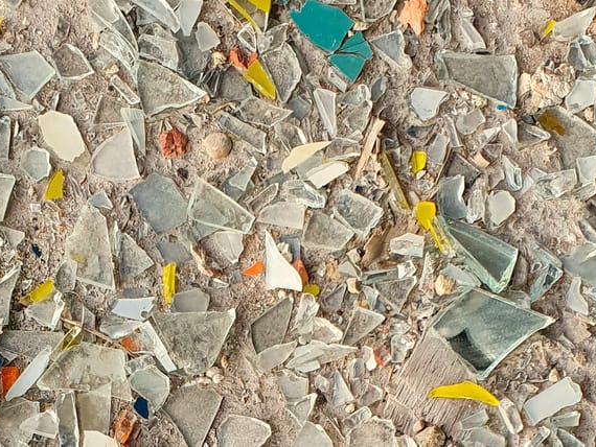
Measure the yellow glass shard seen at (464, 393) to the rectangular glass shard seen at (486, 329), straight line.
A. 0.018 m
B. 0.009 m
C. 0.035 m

C.

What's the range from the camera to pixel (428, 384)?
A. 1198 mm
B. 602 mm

B.

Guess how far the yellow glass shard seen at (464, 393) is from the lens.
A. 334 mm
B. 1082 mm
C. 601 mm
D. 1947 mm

C.

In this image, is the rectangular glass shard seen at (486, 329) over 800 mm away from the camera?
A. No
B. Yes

A.

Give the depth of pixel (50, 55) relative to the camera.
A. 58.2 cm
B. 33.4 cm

A.

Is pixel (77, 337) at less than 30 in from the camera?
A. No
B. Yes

B.

